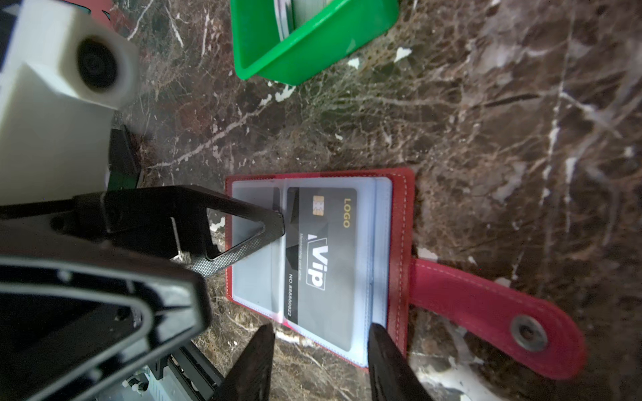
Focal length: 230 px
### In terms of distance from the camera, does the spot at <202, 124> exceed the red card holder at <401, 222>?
yes

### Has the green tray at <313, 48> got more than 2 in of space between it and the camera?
yes

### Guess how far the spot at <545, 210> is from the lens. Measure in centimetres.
It's 8 cm away.

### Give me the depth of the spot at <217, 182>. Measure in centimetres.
The depth is 23 cm.

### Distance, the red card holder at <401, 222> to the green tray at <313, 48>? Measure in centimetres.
About 10 cm apart.

